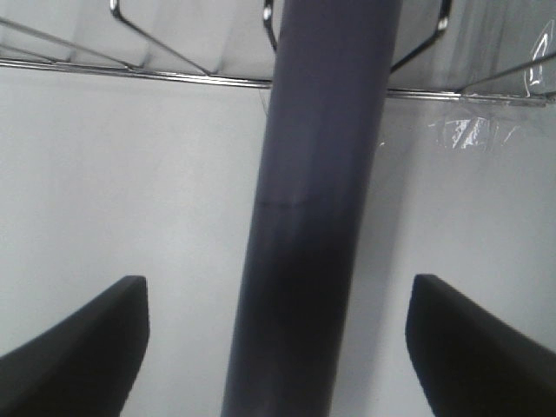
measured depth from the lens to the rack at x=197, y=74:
20.7 cm.
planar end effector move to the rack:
3.6 cm left, then 5.1 cm up.
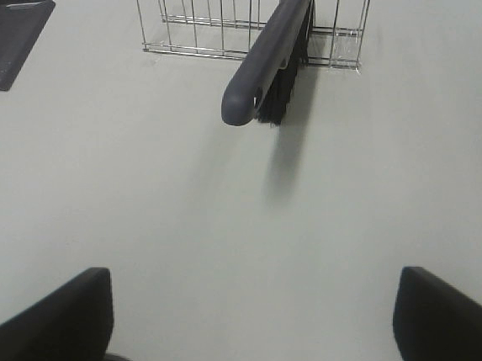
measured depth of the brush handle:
33.3 cm.
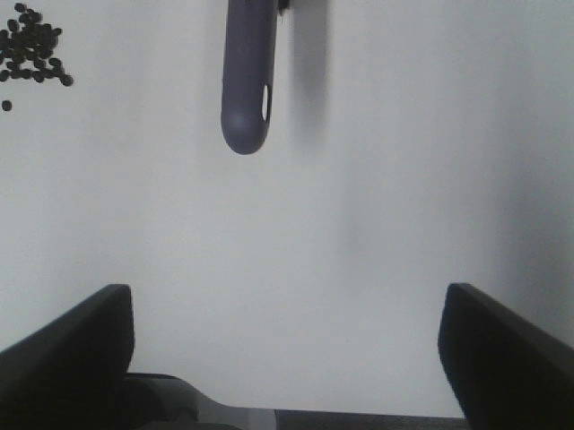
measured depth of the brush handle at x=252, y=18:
25.6 cm.
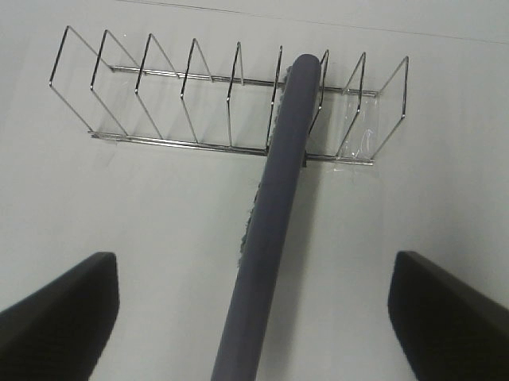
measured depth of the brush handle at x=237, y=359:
25.4 cm.
